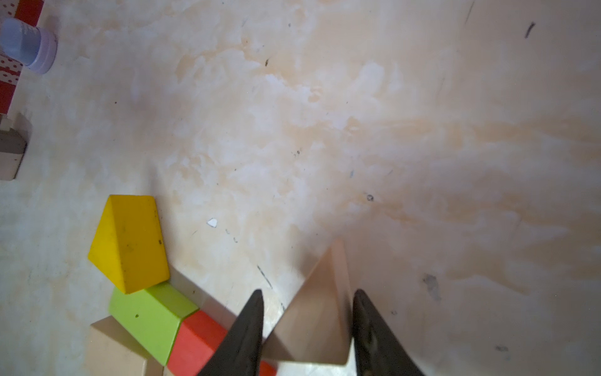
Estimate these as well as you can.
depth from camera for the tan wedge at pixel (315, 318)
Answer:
3.3 in
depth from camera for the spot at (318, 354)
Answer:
3.2 in
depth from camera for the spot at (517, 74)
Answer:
3.6 in
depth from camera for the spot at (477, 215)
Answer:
3.6 in
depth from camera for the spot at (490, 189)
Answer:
3.6 in
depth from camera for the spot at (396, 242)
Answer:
4.0 in
